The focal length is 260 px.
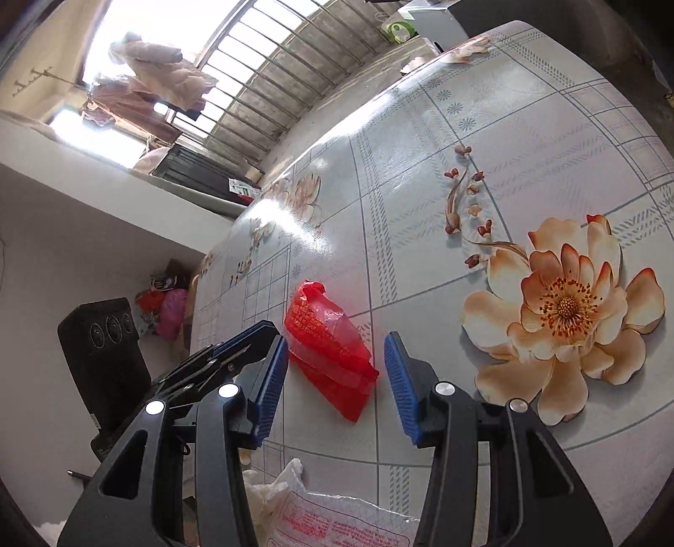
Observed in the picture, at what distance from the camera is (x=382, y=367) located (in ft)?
0.502

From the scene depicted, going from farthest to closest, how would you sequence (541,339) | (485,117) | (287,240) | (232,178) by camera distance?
(232,178) → (287,240) → (485,117) → (541,339)

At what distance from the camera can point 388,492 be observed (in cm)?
11.4

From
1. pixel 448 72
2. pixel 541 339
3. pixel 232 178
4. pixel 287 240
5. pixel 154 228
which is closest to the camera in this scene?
pixel 541 339

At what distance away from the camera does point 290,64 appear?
1.475 metres

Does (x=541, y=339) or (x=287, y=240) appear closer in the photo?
(x=541, y=339)

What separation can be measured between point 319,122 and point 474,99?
173.1 cm

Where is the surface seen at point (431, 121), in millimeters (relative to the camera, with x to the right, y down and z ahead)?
(83, -134, 181)

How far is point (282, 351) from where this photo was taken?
0.374 ft

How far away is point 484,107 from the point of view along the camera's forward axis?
144 mm

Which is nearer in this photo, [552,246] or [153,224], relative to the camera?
[552,246]

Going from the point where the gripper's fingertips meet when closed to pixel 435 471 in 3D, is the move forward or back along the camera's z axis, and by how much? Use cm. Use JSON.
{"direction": "back", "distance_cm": 8.0}

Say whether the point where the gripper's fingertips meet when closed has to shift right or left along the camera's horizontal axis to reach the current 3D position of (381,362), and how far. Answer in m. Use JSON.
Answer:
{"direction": "right", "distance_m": 0.028}

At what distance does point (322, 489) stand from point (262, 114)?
2.403 metres

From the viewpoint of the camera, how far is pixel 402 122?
0.207m

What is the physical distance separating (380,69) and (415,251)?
1760 millimetres

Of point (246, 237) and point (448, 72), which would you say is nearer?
point (448, 72)

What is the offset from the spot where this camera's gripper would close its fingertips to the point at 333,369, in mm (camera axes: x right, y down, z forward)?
(-2, 20, 25)

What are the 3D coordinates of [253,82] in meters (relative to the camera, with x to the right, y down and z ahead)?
(-0.647, -1.573, 1.567)

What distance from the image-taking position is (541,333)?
0.300 ft

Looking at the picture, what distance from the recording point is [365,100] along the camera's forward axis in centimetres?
125.8

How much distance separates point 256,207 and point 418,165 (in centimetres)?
29.2

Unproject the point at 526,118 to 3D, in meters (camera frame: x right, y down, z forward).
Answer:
(0.134, -0.112, 0.116)

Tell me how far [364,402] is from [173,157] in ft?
5.936

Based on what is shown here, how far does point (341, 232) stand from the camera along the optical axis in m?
0.223

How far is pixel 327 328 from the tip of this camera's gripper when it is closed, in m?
0.031

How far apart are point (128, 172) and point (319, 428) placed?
1.493 metres
